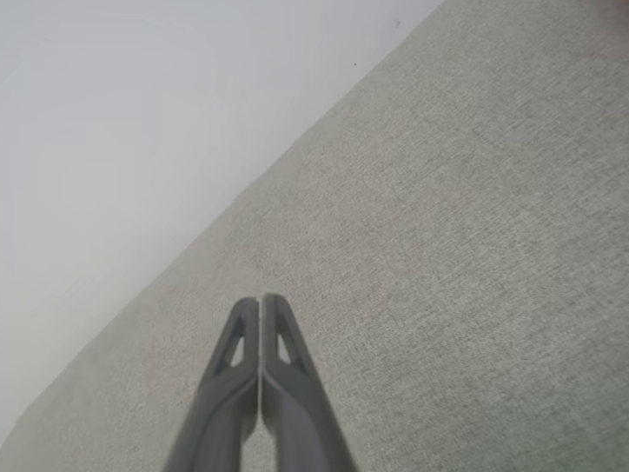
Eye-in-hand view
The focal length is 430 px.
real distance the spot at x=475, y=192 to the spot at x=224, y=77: 0.391 meters.
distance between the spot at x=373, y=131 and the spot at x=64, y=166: 0.383 meters.
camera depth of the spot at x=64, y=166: 0.483 meters.
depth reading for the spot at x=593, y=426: 0.141 meters.
